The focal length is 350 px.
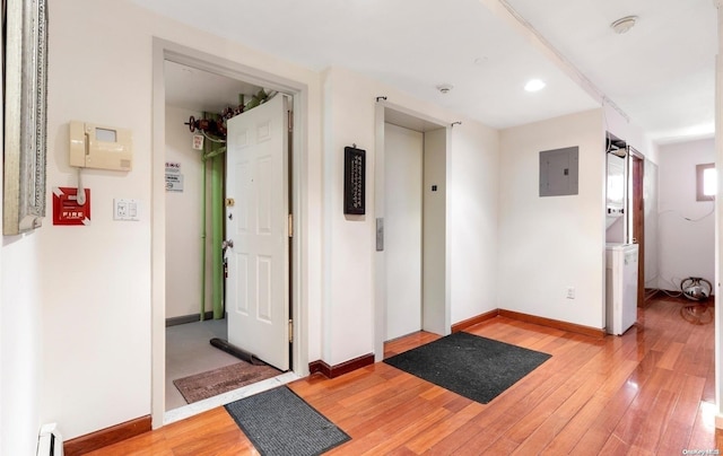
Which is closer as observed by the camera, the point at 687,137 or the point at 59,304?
the point at 59,304

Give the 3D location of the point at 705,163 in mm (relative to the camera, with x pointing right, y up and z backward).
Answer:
(5028, 949, -5090)

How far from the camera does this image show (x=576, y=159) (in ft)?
11.5

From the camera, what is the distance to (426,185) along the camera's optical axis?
3578 mm

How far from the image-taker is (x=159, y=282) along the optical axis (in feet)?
6.17

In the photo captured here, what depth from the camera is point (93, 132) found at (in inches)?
65.1

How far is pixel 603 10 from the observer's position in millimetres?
1976

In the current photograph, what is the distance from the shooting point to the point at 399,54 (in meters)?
2.33

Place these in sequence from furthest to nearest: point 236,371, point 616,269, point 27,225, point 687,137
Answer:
point 687,137 → point 616,269 → point 236,371 → point 27,225

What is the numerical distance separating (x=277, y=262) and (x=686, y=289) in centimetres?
589

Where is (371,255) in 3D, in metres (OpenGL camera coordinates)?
(0.08, -0.22, -2.75)

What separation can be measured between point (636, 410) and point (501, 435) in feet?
3.00

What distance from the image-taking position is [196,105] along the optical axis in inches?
146

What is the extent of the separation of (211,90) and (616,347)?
4375mm

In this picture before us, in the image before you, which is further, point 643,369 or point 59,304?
point 643,369

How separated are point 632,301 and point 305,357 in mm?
3412

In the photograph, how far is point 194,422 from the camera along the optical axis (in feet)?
6.36

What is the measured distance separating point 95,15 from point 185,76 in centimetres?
130

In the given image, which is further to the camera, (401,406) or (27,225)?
(401,406)

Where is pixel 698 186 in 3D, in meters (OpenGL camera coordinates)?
(4.97, 0.61, -5.13)

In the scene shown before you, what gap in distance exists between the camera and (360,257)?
267cm

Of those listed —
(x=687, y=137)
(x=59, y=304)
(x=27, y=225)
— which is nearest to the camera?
(x=27, y=225)

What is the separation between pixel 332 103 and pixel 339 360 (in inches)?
72.7
